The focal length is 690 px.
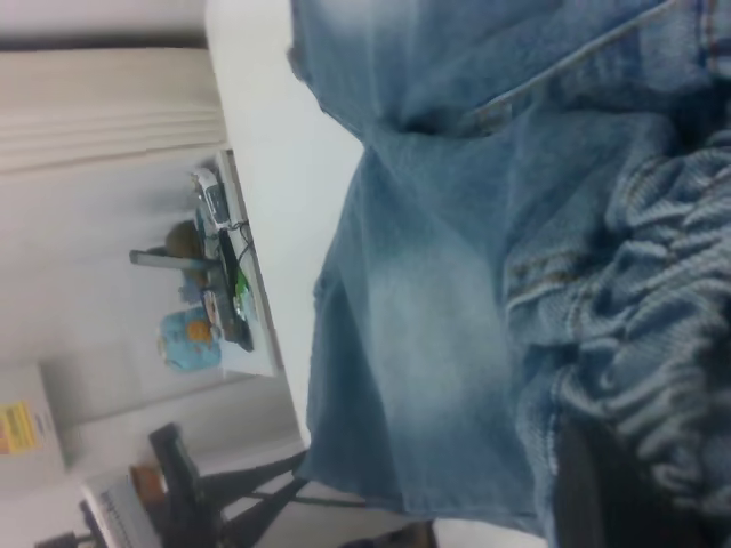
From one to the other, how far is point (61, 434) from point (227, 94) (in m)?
2.479

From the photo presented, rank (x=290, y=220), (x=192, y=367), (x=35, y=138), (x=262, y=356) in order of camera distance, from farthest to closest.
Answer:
(x=192, y=367)
(x=262, y=356)
(x=35, y=138)
(x=290, y=220)

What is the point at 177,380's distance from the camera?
3.080 m

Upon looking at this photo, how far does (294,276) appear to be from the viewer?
2.469ft

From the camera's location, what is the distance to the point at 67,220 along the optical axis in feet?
7.675

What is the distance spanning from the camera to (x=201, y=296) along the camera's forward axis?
2.634 meters

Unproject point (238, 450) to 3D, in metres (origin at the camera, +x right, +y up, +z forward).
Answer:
(-0.546, -0.768, 3.148)

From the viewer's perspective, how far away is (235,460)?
310.1 centimetres

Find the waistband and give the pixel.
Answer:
(664,341)

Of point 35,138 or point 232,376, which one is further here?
point 232,376

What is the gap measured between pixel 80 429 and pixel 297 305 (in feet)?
8.330

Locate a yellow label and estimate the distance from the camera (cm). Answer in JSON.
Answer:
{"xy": [17, 424], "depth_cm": 281.8}

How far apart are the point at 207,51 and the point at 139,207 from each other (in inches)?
56.57

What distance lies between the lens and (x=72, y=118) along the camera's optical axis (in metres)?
0.950

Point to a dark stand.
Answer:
[189, 485]

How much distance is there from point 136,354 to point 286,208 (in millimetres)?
2504

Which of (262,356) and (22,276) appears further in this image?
(22,276)

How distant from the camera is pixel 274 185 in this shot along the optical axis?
74.8cm

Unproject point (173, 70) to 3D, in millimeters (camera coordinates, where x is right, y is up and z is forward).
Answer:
(-268, 304, 1008)

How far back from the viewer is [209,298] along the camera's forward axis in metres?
2.463

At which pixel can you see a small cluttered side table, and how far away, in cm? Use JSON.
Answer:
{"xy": [246, 308], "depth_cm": 182.6}
